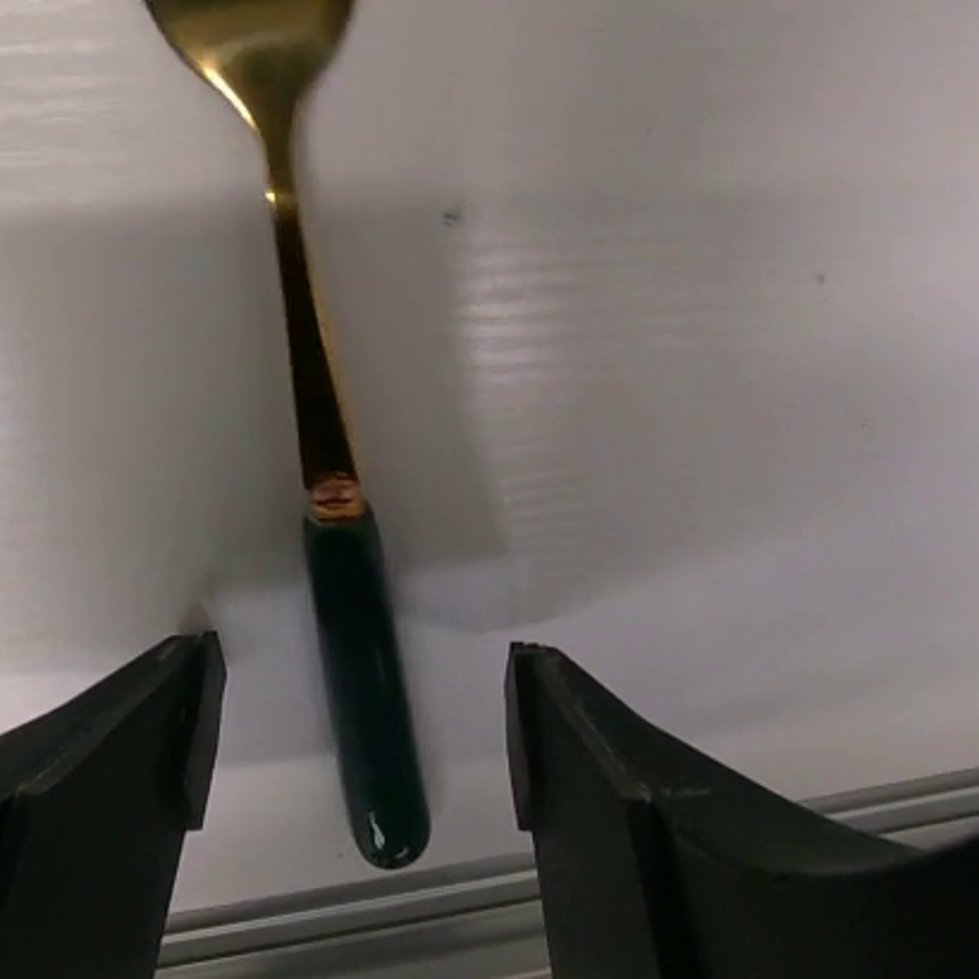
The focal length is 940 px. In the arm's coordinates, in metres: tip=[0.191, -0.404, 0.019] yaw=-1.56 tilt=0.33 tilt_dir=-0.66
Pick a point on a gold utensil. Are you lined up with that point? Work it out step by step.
Gold utensil: at (259, 34)
Going straight down, the gripper lands at: (355, 660)
Offset right in the picture ~ -0.008 m
Offset up in the picture ~ 0.088 m
Picture right, in the arm's axes = (cos(yaw), sin(yaw)) = (cos(-1.56), sin(-1.56)) = (0.011, -1.000)
Picture up, in the arm's axes = (-sin(yaw), cos(yaw)) = (1.000, 0.011)
Move = offset right * picture right + offset up * picture up = -0.008 * (0.011, -1.000) + 0.088 * (1.000, 0.011) = (0.088, 0.009) m
Goal = tip + move = (0.191, -0.404) + (0.088, 0.009) = (0.279, -0.395) m
Length of the move = sqrt(0.088**2 + 0.009**2) = 0.088 m
Lined up (within 0.02 m)? 0.088 >= 0.02, so no
